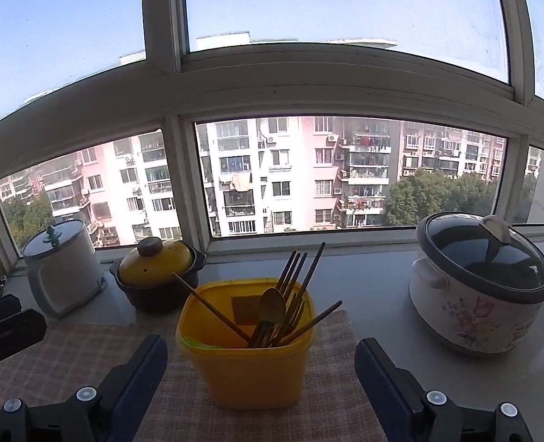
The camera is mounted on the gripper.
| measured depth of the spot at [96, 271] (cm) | 54.0 |
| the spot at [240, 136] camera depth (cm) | 58.9 |
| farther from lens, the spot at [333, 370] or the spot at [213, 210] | spot at [213, 210] |
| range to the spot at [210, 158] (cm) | 60.5 |
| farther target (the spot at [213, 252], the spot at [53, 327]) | spot at [213, 252] |
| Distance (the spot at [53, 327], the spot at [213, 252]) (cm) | 41.1 |
